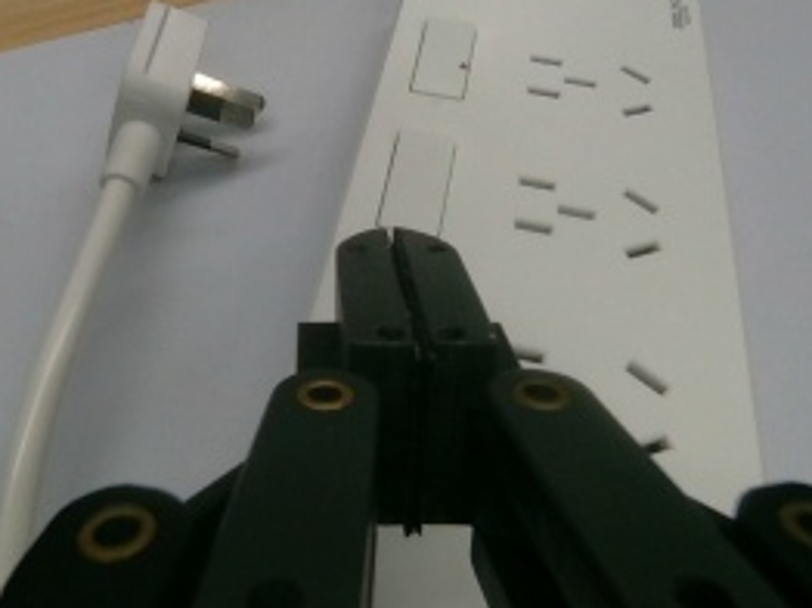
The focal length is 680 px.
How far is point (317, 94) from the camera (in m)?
0.207
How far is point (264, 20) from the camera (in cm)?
22.7
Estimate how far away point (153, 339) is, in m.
0.158
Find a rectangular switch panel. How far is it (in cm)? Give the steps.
Position in the image: (413, 178)
Edge pixels: (389, 176), (447, 188)
Size in pixels = √((447 - 389)² + (188 - 176)²) = 59 px
True size ≈ 1.3 cm
Depth = focal length · true size / size in pixels = 680 · 1.3 / 59 = 15.0 cm
